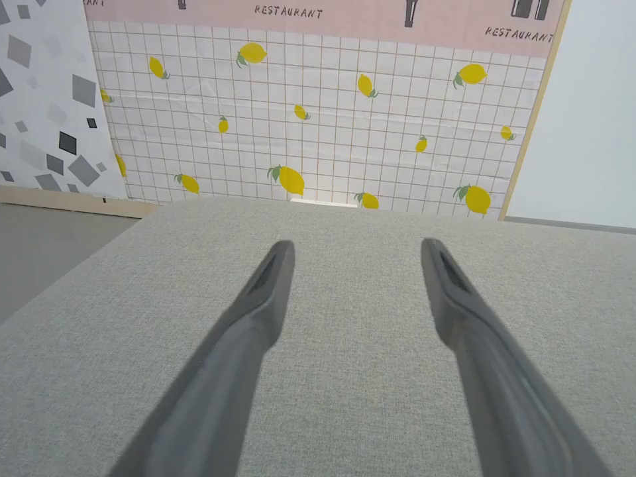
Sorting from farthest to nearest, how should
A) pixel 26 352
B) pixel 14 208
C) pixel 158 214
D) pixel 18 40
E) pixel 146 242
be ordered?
pixel 14 208, pixel 18 40, pixel 158 214, pixel 146 242, pixel 26 352

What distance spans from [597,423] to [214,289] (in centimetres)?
33.9

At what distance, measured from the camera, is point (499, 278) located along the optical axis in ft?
1.134

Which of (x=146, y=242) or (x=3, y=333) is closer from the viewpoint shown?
(x=3, y=333)

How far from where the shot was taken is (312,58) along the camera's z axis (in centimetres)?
84.9

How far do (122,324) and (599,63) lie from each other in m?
1.322

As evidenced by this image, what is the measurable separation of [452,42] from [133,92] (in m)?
0.913

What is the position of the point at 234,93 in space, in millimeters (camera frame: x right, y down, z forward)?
(-239, -418, 927)

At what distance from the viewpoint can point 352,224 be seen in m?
0.458

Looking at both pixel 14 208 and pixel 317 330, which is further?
pixel 14 208

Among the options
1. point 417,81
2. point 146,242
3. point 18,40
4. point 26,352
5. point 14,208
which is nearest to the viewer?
point 26,352

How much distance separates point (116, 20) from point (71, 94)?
284 millimetres

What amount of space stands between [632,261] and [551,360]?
270 mm

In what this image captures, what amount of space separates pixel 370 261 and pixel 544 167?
102.7 centimetres

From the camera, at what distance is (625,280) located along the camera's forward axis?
348 millimetres

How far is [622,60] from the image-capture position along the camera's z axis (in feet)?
2.792

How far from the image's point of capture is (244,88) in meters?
0.917

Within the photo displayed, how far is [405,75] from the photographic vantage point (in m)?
0.831

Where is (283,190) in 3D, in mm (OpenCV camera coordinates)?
(-112, -159, 1060)

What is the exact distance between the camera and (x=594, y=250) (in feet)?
1.359

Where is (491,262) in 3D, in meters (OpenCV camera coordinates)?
(0.208, 0.028, 0.373)

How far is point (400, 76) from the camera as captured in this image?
0.835 metres

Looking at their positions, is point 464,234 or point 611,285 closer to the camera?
point 611,285
